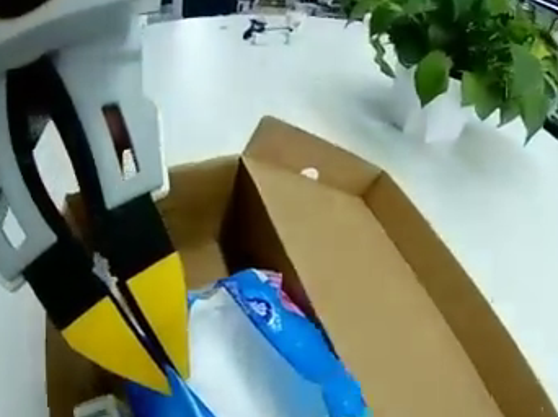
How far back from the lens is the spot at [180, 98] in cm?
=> roughly 59.7 cm
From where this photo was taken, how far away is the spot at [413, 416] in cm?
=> roughly 14.4 cm
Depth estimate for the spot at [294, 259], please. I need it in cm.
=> roughly 20.2 cm
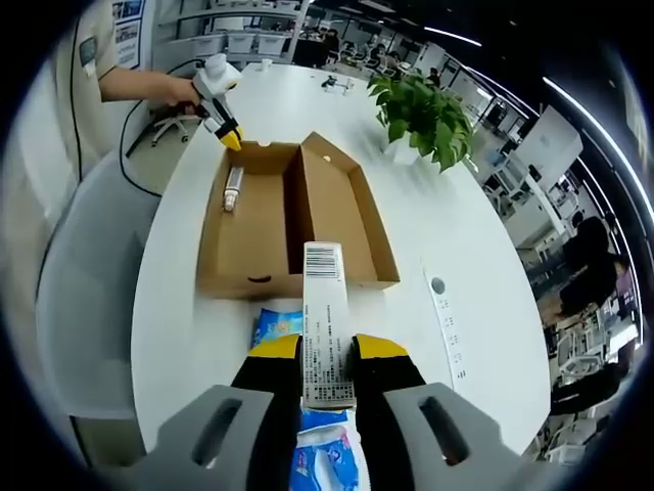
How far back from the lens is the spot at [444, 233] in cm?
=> roughly 53.3 cm
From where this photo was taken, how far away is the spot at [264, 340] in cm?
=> roughly 25.7 cm
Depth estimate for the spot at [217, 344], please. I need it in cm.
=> roughly 25.9 cm
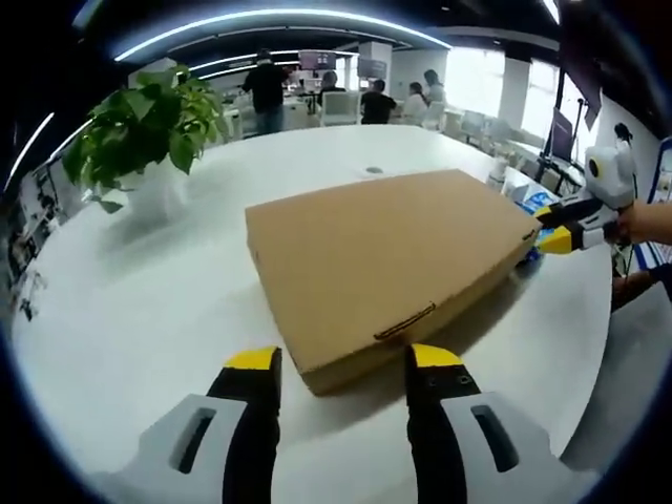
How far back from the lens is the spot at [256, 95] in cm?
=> roughly 189.5 cm
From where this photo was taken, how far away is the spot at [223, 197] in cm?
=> roughly 39.5 cm
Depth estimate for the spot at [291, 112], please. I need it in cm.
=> roughly 244.1 cm
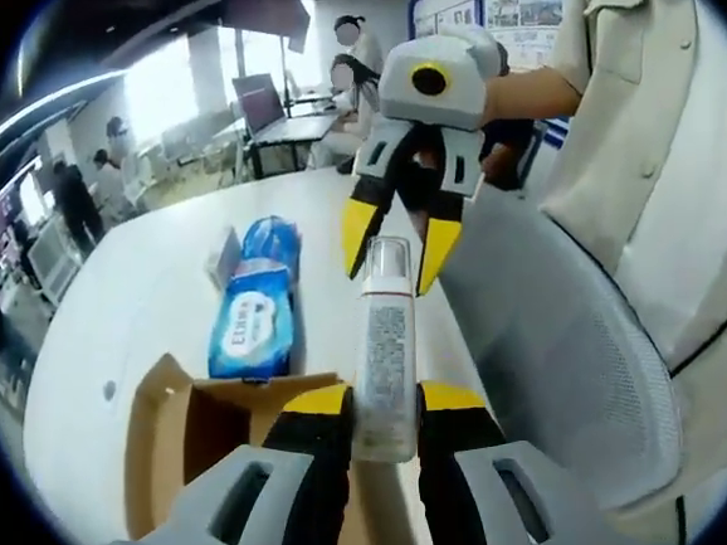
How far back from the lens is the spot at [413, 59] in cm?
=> roughly 12.4 cm
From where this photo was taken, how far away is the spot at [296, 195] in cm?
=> roughly 66.1 cm
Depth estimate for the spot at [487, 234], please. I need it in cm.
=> roughly 33.4 cm
